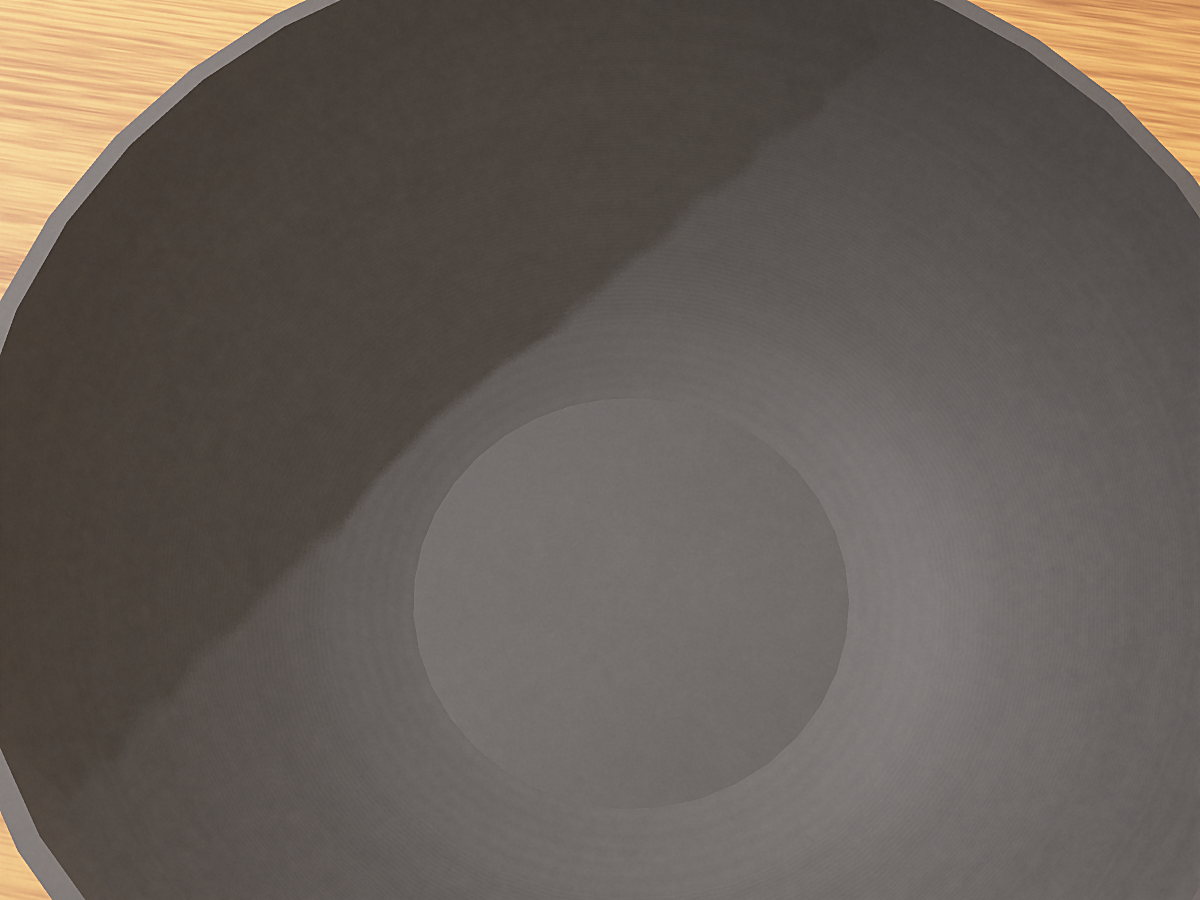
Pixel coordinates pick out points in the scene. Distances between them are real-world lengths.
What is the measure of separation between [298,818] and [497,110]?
0.411 ft

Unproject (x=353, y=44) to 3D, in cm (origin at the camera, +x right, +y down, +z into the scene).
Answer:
(-4.1, -6.7, 24.9)

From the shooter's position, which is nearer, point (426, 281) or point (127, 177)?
point (127, 177)

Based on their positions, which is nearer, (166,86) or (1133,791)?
(1133,791)

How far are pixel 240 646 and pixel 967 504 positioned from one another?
4.90 inches

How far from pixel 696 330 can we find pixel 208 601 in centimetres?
10.1

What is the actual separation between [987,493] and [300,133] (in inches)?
5.17

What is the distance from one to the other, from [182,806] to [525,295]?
111 mm

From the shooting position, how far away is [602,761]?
24.9 centimetres

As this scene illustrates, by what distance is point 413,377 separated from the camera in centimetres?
27.5

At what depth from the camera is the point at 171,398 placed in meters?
0.248

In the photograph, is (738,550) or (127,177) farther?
(738,550)

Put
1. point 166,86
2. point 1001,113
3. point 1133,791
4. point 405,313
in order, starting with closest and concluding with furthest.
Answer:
point 1133,791, point 1001,113, point 405,313, point 166,86

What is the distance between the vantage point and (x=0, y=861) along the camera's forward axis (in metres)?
0.248

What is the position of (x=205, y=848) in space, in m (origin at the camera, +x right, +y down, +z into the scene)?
(-0.057, 0.057, 0.217)

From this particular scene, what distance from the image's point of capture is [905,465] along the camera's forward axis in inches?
10.52

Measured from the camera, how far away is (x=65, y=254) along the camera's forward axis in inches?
8.87

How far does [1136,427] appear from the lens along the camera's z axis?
0.238 metres

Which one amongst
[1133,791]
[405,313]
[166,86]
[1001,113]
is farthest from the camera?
[166,86]

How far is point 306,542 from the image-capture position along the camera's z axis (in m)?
0.261

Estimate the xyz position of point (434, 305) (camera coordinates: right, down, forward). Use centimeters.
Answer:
(-3.0, -2.6, 27.6)

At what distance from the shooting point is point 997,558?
0.831 feet

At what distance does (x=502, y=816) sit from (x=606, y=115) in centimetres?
12.3
